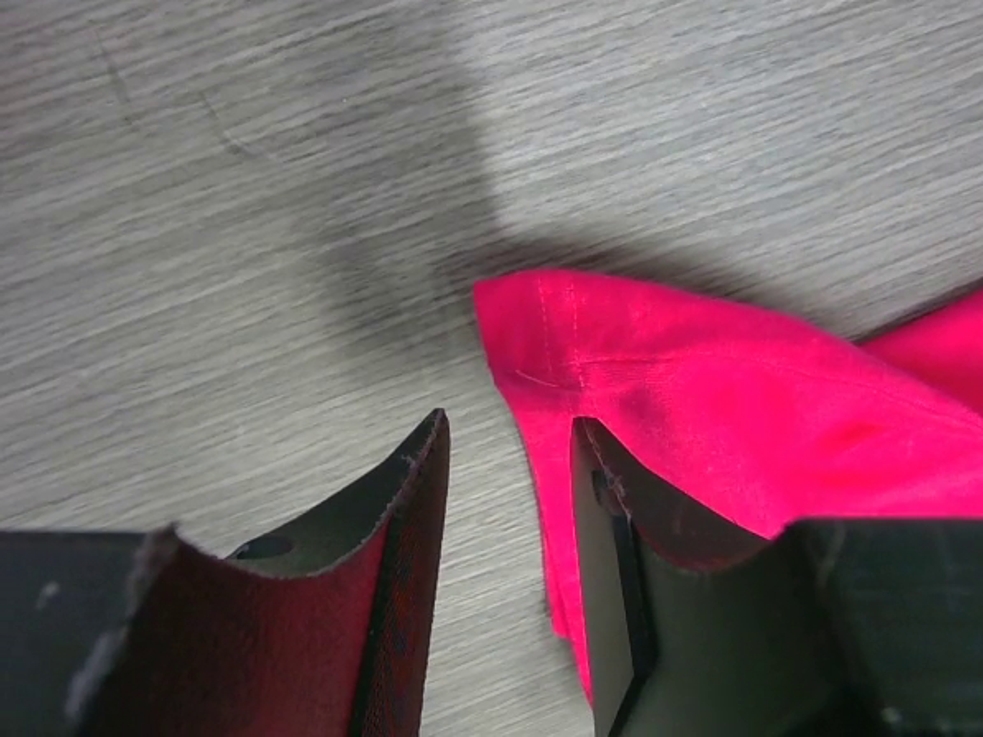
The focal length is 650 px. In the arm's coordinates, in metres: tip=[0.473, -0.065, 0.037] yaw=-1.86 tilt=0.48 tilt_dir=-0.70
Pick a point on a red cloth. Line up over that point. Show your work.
Red cloth: pixel (774, 420)
Spot straight below the gripper: (501, 392)
Offset right in the image ≈ 0.080 m
Offset up in the image ≈ -0.018 m
Image right, in the arm's axes = (cos(yaw), sin(yaw)) = (cos(-1.86), sin(-1.86)) = (-0.285, -0.958)
Image up, in the arm's axes = (-sin(yaw), cos(yaw)) = (0.958, -0.285)
Move = offset right × image right + offset up × image up = 0.080 × (-0.285, -0.958) + (-0.018) × (0.958, -0.285) = (-0.040, -0.072) m
Target = tip + move = (0.473, -0.065) + (-0.040, -0.072) = (0.433, -0.137) m
Length of the move = √((-0.040)² + (-0.072)²) = 0.082 m
Lined up before the move (within 0.02 m)? 0.082 ≥ 0.02, so no
